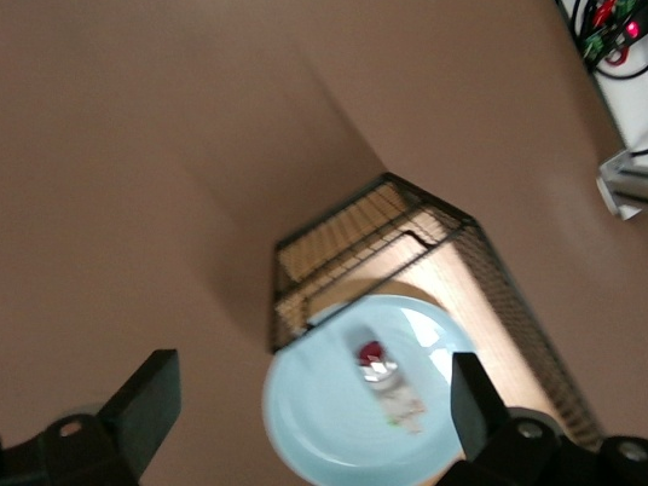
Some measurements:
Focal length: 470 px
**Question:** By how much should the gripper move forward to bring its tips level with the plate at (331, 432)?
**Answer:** 0.237 m

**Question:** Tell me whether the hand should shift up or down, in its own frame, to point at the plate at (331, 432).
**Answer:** down

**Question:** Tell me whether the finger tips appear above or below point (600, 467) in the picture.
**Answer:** above

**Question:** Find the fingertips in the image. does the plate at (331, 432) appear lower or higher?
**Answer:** lower

